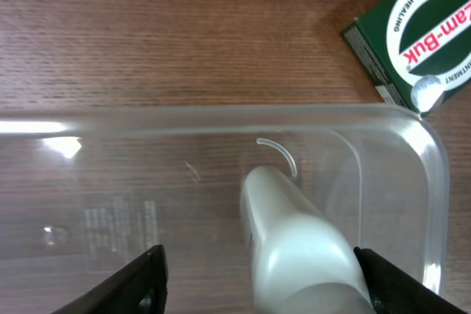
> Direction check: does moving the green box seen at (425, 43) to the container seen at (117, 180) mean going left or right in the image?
left
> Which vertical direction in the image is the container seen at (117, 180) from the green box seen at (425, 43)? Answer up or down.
down
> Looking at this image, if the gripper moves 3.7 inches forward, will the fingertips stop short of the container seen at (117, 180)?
no
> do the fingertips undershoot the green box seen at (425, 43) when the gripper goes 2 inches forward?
yes
